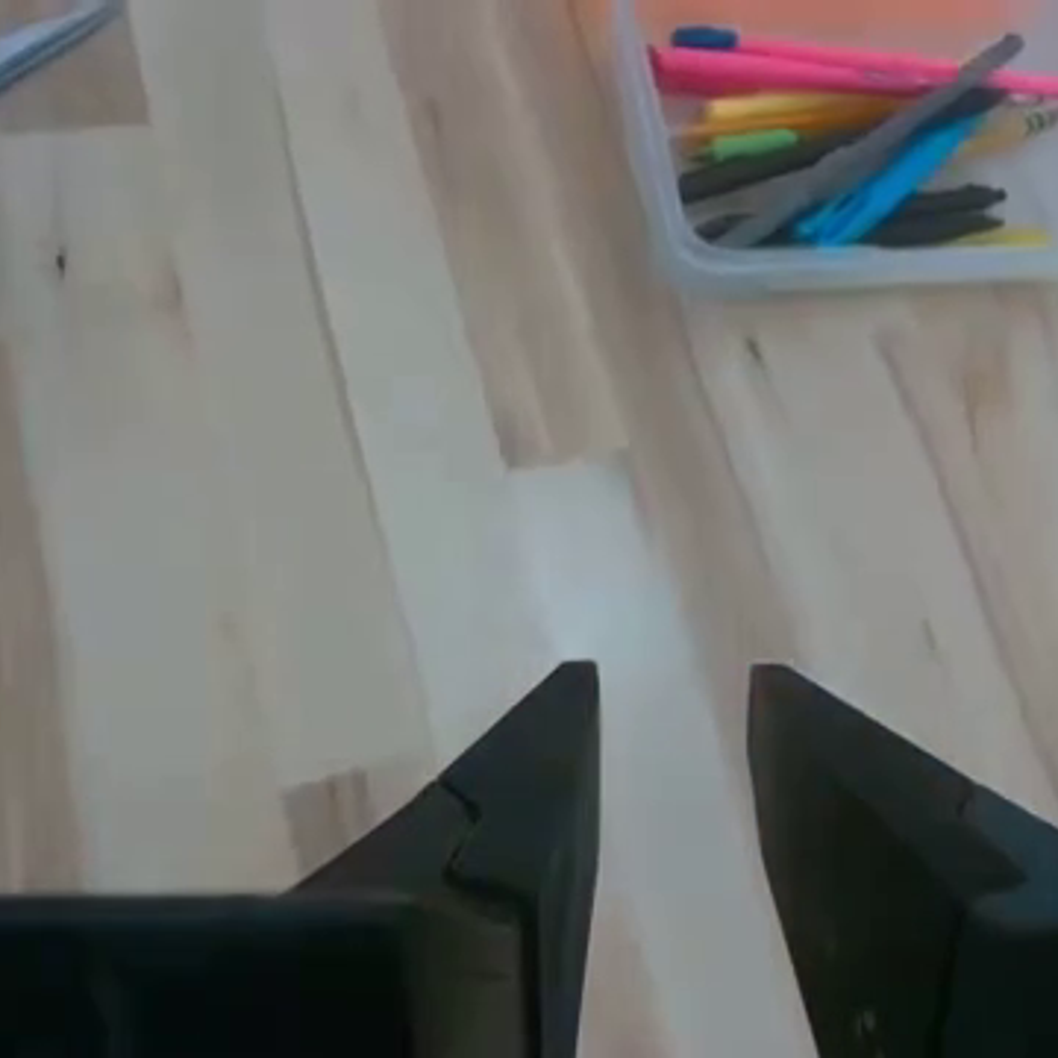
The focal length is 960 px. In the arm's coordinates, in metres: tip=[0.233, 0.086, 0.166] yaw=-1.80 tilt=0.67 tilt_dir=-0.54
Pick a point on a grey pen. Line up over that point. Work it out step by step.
Grey pen: at (853, 163)
Spot straight below the gripper: (471, 766)
Gap right in the picture ≈ 0.132 m
Gap up in the picture ≈ 0.219 m
Picture right, in the arm's axes = (cos(yaw), sin(yaw)) = (cos(-1.80), sin(-1.80)) = (-0.227, -0.974)
Picture up, in the arm's axes = (-sin(yaw), cos(yaw)) = (0.974, -0.227)
Move = gap right × picture right + gap up × picture up = 0.132 × (-0.227, -0.974) + 0.219 × (0.974, -0.227) = (0.183, -0.178) m
New position = tip + move = (0.233, 0.086) + (0.183, -0.178) = (0.416, -0.092) m
Distance to move = √(0.183² + (-0.178)²) = 0.255 m
Lined up already (within 0.02 m)? 0.255 ≥ 0.02, so no
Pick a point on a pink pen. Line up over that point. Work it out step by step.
Pink pen: at (695, 72)
Spot straight below the gripper: (471, 766)
Gap right in the picture ≈ 0.075 m
Gap up in the picture ≈ 0.257 m
Picture right, in the arm's axes = (cos(yaw), sin(yaw)) = (cos(-1.80), sin(-1.80)) = (-0.227, -0.974)
Picture up, in the arm's axes = (-sin(yaw), cos(yaw)) = (0.974, -0.227)
Move = gap right × picture right + gap up × picture up = 0.075 × (-0.227, -0.974) + 0.257 × (0.974, -0.227) = (0.233, -0.131) m
New position = tip + move = (0.233, 0.086) + (0.233, -0.131) = (0.466, -0.045) m
Distance to move = √(0.233² + (-0.131)²) = 0.267 m
Lined up already (within 0.02 m)? 0.267 ≥ 0.02, so no
